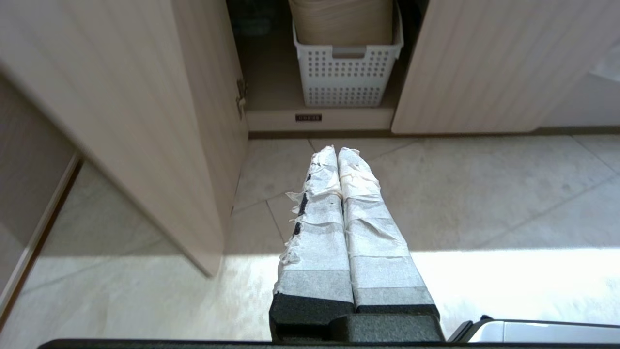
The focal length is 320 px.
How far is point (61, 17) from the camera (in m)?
0.245
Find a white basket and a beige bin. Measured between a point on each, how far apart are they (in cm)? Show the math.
White basket: pixel (343, 81), depth ~ 82.0 cm
Beige bin: pixel (334, 22), depth ~ 70.3 cm
Gap across the image ~ 10.2 cm
Depth gap = 82.0 - 70.3 = 11.7 cm
Distance = sqrt(gap across the image**2 + depth gap**2) = sqrt(10.2**2 + 11.7**2) = 15.5 cm
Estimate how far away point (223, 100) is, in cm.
65.9
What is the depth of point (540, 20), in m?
0.603
